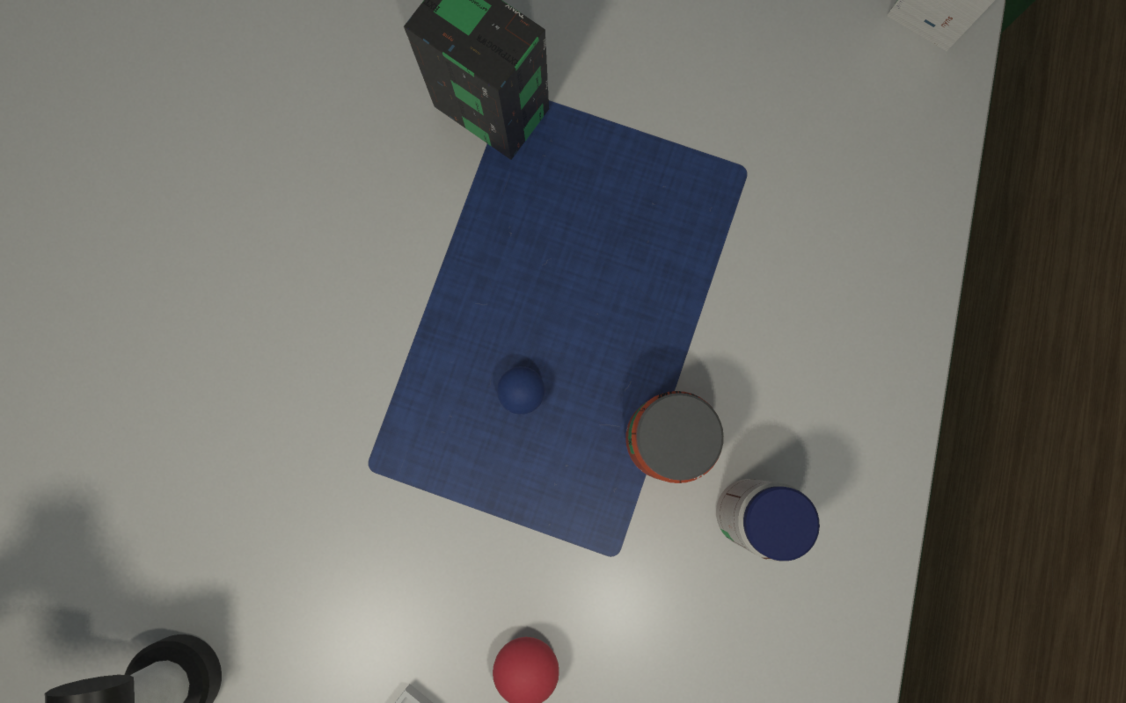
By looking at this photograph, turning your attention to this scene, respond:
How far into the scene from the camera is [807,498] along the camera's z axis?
66.3cm

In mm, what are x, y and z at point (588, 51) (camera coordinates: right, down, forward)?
(24, -288, 839)

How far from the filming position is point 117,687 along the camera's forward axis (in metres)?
0.618

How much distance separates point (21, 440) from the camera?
798 millimetres

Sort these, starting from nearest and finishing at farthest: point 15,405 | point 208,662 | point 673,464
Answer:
point 673,464
point 208,662
point 15,405

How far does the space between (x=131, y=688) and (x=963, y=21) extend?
2.882 ft

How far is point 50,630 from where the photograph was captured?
778 mm

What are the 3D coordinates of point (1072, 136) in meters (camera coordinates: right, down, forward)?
(0.703, -0.297, 1.205)

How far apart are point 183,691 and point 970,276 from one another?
4.234 feet

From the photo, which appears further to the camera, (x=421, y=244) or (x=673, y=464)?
(x=421, y=244)

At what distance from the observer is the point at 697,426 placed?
70.1cm

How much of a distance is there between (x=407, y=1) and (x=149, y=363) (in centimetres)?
42.2

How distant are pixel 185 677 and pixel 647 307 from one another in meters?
0.512

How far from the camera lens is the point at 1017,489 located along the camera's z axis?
1164mm

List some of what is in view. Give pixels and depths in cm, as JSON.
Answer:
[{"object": "jar", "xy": [675, 437], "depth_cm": 70.0}]

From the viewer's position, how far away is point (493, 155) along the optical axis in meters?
0.827

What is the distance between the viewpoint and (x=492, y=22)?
2.211ft

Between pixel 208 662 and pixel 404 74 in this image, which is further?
pixel 404 74
